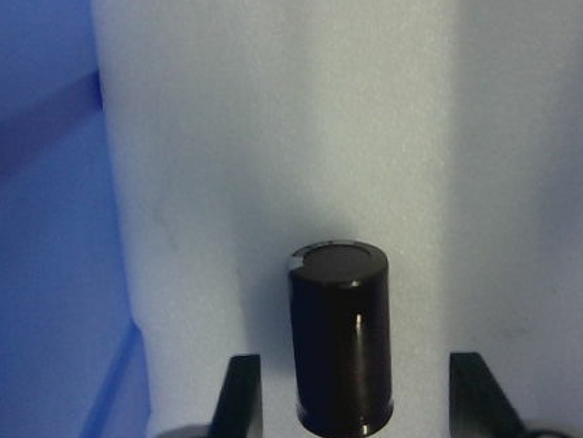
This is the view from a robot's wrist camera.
Prompt: how far do my fingers have to go to hit the capacitor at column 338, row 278, each way
Use a full sentence.
Response: Along the gripper's own axes, the capacitor is offset from the fingertips by 0.3cm left, 2.0cm up and 2.8cm forward.

